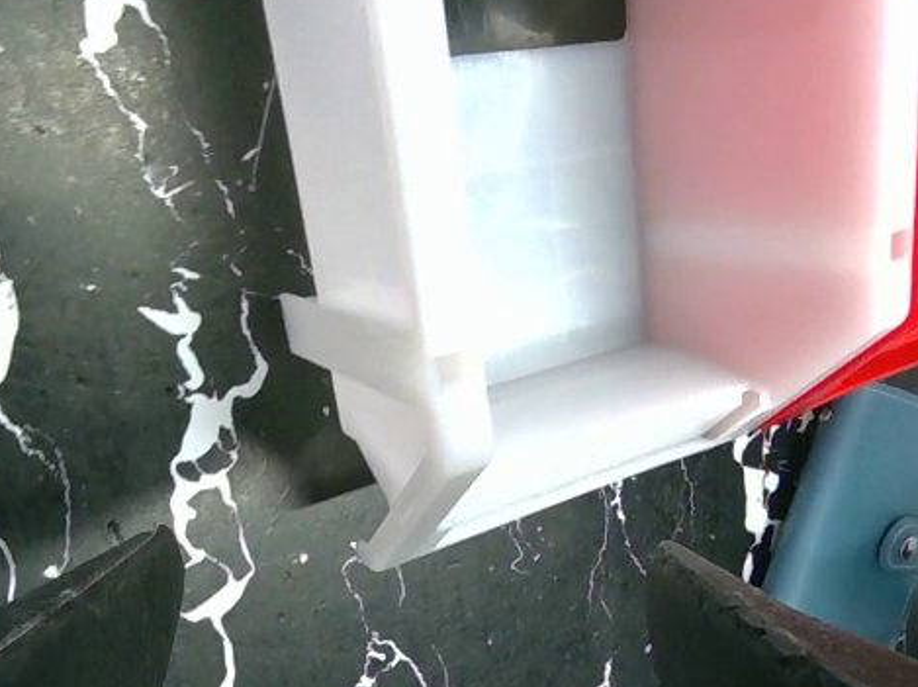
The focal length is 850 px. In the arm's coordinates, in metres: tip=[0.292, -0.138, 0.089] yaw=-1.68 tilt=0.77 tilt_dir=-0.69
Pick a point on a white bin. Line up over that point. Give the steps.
White bin: pixel (558, 343)
Going straight down, the gripper lands at: (271, 455)
Gap right in the image: about 0.085 m
Gap up in the image: about 0.023 m
Image right, in the arm's axes = (cos(yaw), sin(yaw)) = (cos(-1.68), sin(-1.68)) = (-0.109, -0.994)
Image up, in the arm's axes = (-sin(yaw), cos(yaw)) = (0.994, -0.109)
Move = gap right * image right + gap up * image up = 0.085 * (-0.109, -0.994) + 0.023 * (0.994, -0.109) = (0.014, -0.087) m
Goal = tip + move = (0.292, -0.138) + (0.014, -0.087) = (0.306, -0.225) m
Distance to move = sqrt(0.014^2 + (-0.087)^2) = 0.088 m
Lined up before moving (within 0.02 m)? 0.088 >= 0.02, so no
